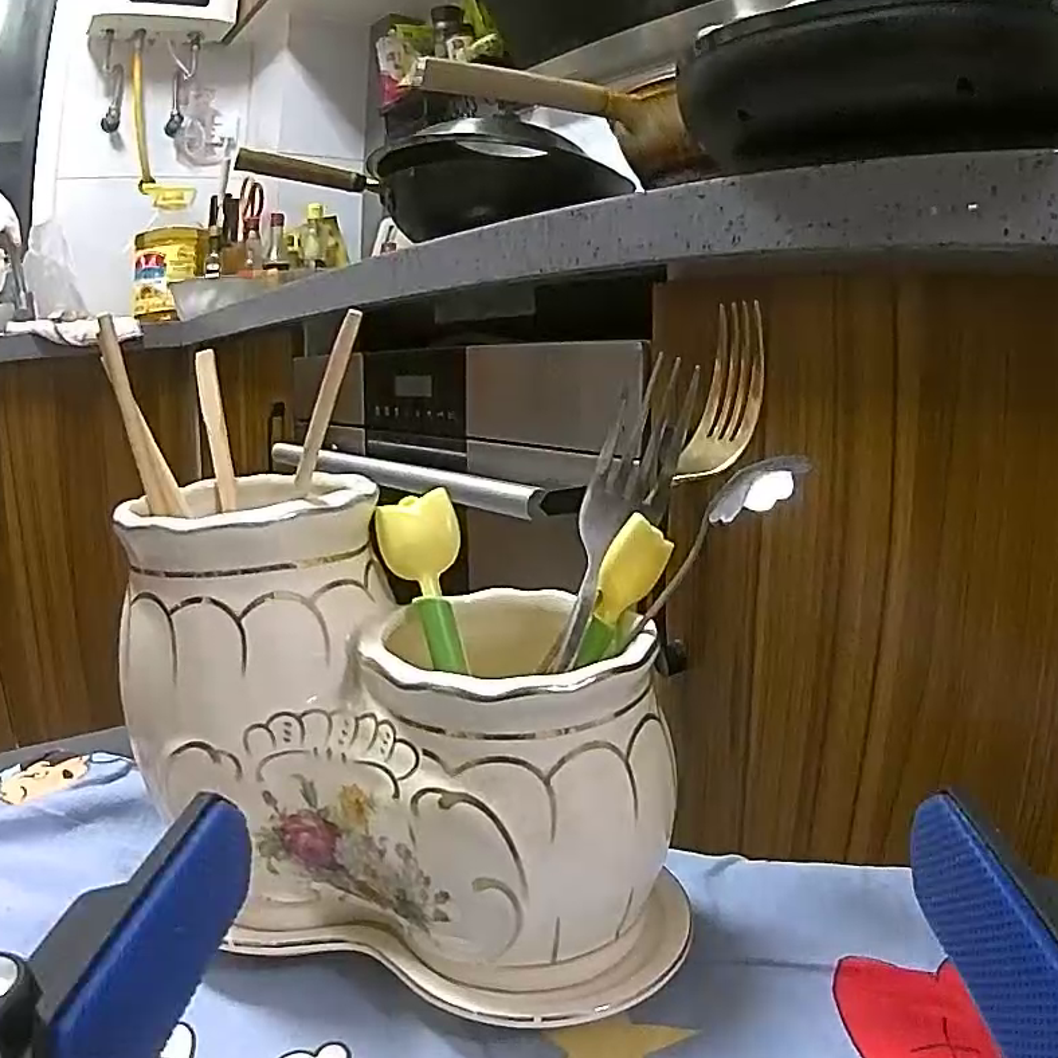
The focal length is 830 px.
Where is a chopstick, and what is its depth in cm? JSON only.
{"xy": [206, 363], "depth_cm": 27.3}
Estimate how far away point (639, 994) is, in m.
0.214
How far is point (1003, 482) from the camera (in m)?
0.337
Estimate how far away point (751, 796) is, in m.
0.488
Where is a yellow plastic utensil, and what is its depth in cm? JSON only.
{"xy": [638, 557], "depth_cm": 23.2}
